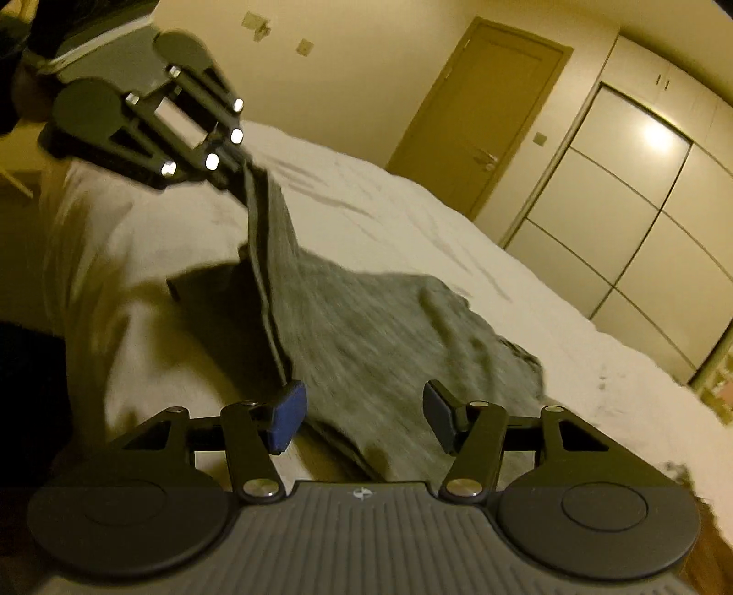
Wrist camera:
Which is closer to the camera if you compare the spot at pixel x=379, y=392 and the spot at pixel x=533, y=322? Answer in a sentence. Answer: It's the spot at pixel x=379, y=392.
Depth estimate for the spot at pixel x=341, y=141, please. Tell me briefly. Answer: About 2146 millimeters.
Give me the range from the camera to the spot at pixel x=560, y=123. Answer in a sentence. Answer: Its depth is about 1655 millimeters.
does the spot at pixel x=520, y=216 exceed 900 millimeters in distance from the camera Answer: yes
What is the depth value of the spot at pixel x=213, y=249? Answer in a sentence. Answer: It's 255 millimeters away.
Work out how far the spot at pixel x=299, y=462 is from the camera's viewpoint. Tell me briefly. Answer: Estimated at 156 millimeters.
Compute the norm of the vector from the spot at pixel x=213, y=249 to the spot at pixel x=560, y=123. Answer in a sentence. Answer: The distance is about 2306 millimeters.
